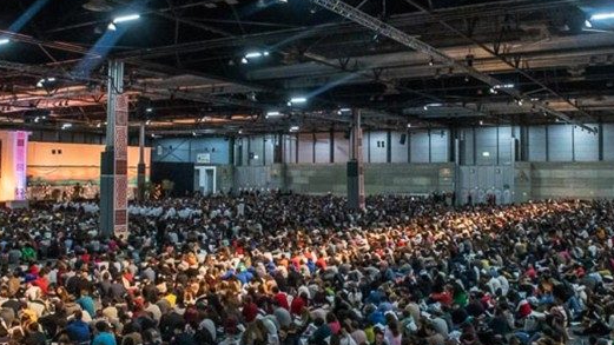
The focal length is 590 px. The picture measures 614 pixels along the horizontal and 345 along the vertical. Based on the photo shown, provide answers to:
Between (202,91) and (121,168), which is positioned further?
(202,91)

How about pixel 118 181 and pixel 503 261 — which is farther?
pixel 118 181

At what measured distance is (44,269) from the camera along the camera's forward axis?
15.2m

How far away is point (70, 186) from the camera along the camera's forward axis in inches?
1891

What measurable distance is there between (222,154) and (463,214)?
3703 cm

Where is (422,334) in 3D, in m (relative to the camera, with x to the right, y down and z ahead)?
(1.97, 2.77, 9.86)

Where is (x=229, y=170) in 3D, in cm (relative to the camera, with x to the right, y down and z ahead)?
(-803, -22, 6150)

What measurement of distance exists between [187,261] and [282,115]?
26.5 m

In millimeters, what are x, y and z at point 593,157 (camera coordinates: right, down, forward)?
(23597, -1266, 47476)

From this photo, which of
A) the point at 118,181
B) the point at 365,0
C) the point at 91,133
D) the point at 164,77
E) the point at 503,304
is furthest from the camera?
the point at 91,133

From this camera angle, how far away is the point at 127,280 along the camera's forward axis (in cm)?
1474

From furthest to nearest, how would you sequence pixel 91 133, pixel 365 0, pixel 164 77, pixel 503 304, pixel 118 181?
1. pixel 91 133
2. pixel 164 77
3. pixel 118 181
4. pixel 365 0
5. pixel 503 304

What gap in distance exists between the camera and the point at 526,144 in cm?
4975

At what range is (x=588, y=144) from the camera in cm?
4784

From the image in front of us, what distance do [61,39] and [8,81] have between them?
13450mm

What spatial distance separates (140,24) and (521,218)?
21.1 metres

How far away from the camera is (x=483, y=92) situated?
104 ft

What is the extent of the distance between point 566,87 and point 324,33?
17812 millimetres

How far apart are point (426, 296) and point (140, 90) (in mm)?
20745

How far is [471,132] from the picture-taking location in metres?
52.0

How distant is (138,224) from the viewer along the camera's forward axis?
26713mm

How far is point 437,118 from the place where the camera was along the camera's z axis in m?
46.9

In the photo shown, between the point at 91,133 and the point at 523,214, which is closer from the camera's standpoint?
the point at 523,214
